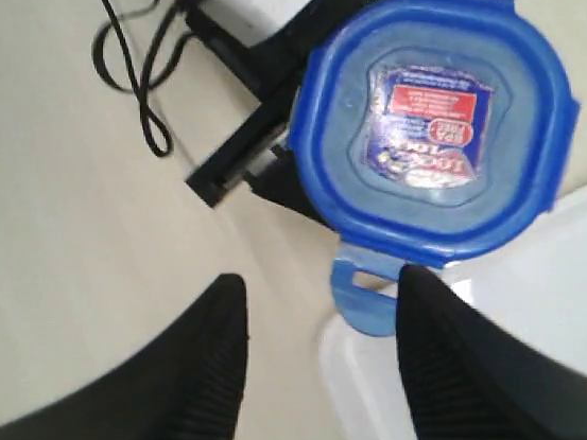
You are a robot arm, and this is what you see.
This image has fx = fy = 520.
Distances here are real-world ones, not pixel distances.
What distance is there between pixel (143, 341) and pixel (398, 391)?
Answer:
173 millimetres
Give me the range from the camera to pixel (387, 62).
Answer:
169 millimetres
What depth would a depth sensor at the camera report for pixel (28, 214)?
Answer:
376 millimetres
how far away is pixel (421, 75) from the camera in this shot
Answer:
167 millimetres
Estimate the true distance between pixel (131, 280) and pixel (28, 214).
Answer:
89 millimetres
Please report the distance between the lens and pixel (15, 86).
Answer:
383 millimetres
